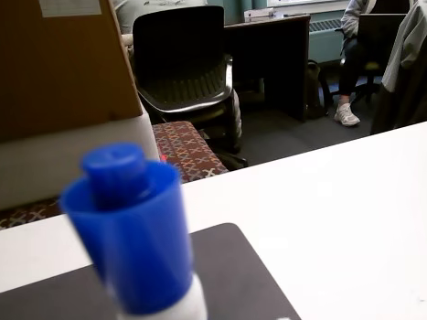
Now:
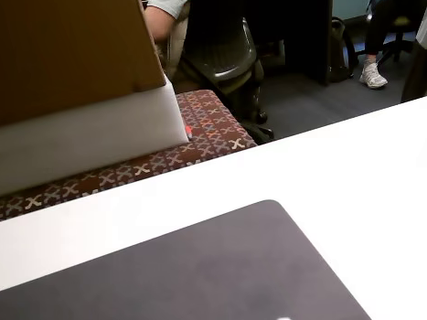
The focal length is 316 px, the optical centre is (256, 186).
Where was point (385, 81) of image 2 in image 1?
[358, 120]
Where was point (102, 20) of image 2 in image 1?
[83, 52]
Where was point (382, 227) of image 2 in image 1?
[329, 248]
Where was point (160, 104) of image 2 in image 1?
[135, 133]
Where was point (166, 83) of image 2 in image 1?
[143, 113]
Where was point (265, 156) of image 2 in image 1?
[231, 183]
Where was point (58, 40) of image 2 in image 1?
[37, 69]
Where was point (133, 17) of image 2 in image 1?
[113, 52]
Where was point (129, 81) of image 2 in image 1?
[106, 110]
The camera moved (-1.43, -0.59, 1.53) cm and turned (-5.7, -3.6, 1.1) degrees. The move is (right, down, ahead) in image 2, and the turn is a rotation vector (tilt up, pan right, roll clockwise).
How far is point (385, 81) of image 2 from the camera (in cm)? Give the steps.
In image 1: (358, 120)
Lens distortion: small
Corrected for the turn = (358, 120) rotated by (5.7, 3.6, -1.1) degrees = (382, 82)
Disparity in x = 382 - 385 = -3 px, too small to triangulate
Depth by eye: about 217.7 cm
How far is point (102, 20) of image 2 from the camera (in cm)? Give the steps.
In image 1: (83, 52)
Lens distortion: small
Corrected for the turn = (83, 52) rotated by (5.7, 3.6, -1.1) degrees = (98, 22)
Disparity in x = 98 - 102 = -4 px, too small to triangulate
Depth by eye: about 46.6 cm
